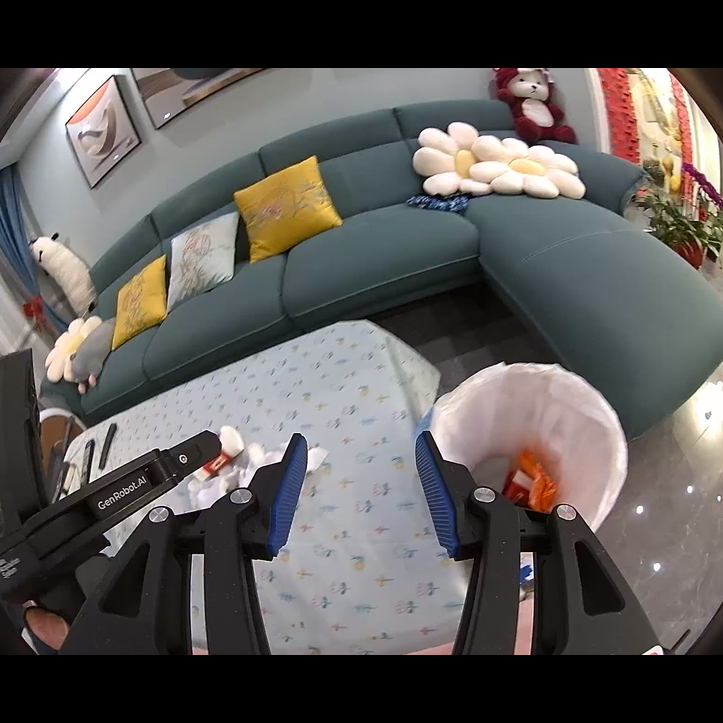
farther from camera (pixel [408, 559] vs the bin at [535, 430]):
bin at [535, 430]
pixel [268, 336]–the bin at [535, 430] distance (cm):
85
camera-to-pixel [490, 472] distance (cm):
44
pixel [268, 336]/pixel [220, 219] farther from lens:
pixel [220, 219]
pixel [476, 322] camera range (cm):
108
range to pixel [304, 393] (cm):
47
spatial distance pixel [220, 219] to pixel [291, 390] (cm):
111
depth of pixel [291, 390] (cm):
49
